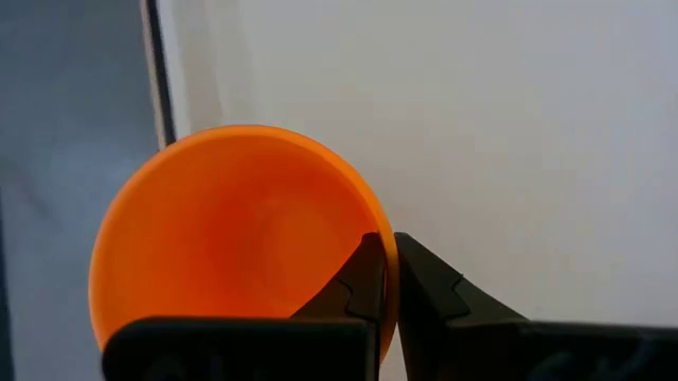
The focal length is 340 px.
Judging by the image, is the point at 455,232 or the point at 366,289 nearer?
the point at 366,289

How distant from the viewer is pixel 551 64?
18.9cm

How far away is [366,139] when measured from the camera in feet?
0.644

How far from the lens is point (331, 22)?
0.689 feet

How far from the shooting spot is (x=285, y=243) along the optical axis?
142 mm

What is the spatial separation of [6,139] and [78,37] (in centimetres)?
8.6

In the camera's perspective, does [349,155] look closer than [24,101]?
Yes

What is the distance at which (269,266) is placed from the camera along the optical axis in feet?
0.466

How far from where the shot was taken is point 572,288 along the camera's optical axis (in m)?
0.172

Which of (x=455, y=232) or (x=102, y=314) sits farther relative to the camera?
(x=455, y=232)

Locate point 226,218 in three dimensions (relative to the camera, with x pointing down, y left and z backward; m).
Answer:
(0.009, 0.044, -0.132)

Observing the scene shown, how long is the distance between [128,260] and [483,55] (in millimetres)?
199

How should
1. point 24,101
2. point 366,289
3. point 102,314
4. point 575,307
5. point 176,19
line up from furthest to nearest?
point 24,101, point 176,19, point 575,307, point 102,314, point 366,289

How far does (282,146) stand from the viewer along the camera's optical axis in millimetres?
101

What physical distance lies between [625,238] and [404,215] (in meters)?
0.111

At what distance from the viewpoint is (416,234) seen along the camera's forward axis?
0.185 metres

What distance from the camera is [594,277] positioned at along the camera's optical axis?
171mm

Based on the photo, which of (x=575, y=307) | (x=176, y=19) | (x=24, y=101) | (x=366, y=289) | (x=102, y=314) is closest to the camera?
(x=366, y=289)

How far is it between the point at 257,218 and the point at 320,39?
0.420 feet

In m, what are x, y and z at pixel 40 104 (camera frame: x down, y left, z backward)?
(-0.063, 0.208, -0.235)

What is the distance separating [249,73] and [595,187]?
20.5 cm

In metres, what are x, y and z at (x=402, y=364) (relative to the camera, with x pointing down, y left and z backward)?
(0.088, -0.031, -0.177)

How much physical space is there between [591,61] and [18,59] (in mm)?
372
